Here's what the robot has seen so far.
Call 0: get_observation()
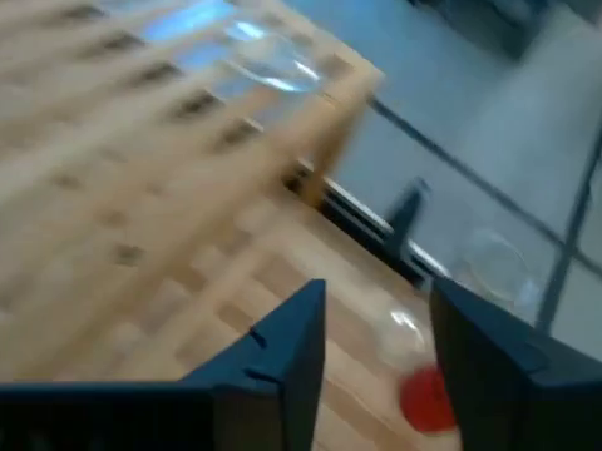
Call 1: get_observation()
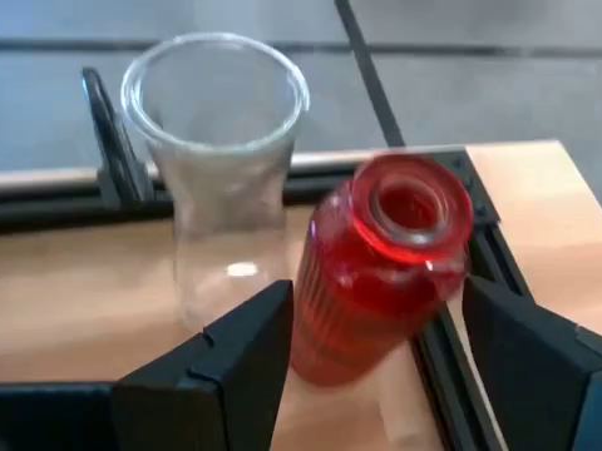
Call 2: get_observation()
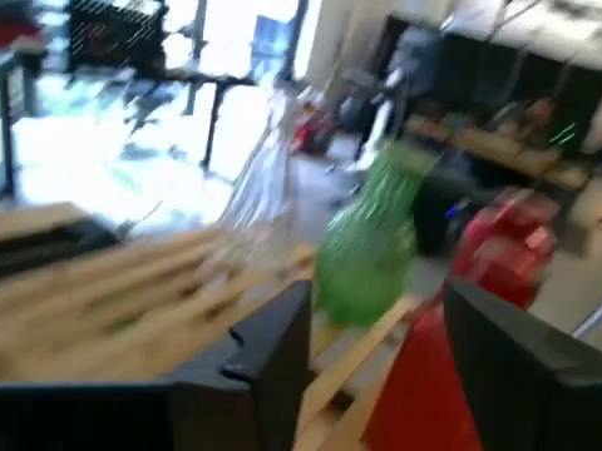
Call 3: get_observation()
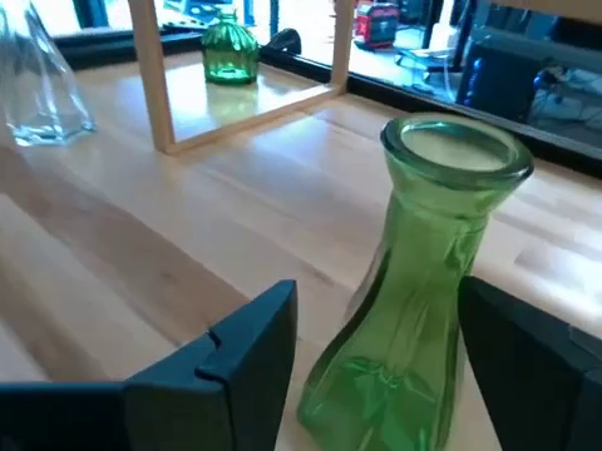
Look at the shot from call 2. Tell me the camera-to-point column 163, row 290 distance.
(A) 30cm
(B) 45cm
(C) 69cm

(A) 30cm

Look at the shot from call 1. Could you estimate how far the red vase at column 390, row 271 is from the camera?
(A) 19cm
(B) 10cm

(B) 10cm

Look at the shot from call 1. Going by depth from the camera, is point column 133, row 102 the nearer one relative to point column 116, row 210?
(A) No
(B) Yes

(B) Yes

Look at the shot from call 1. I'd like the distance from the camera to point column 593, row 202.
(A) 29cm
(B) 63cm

(A) 29cm

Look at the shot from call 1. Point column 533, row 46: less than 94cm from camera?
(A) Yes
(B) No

(B) No

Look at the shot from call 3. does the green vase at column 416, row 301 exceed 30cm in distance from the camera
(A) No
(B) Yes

(A) No

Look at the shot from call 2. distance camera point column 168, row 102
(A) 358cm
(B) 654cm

(A) 358cm

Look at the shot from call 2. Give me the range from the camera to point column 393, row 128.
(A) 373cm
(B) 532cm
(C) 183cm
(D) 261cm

(A) 373cm

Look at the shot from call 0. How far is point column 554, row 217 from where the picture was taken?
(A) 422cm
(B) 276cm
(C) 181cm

(C) 181cm

